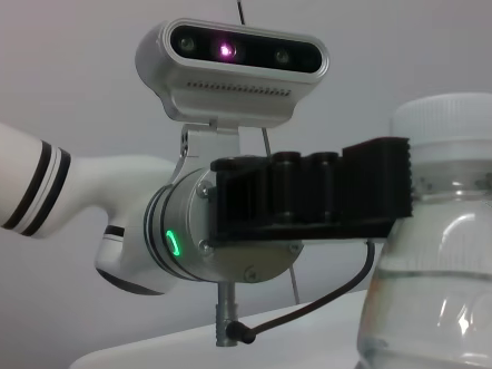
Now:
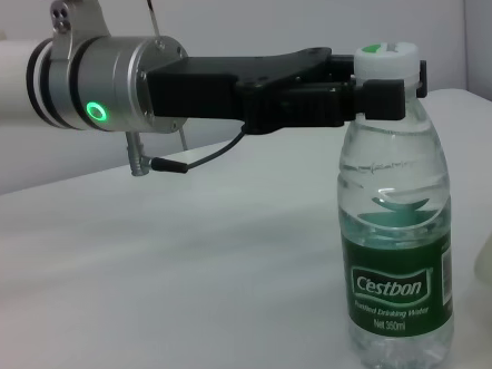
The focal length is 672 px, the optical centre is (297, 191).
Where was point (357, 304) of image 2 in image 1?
out of view
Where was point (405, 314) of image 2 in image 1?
out of view
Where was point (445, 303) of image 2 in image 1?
out of view
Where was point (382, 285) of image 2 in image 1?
out of view
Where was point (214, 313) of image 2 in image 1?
out of view
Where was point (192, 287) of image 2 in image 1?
out of view
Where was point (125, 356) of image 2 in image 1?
out of view
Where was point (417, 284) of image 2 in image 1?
out of view
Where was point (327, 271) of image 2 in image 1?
out of view
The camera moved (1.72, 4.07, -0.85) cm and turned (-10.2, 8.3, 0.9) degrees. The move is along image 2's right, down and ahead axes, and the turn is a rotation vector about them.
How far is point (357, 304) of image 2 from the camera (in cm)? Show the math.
Same point in image 1: out of view, so can't triangulate
Depth by eye ≈ 38.7 cm
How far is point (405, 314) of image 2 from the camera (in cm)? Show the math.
Same point in image 1: out of view, so can't triangulate
Depth by eye ≈ 36.9 cm
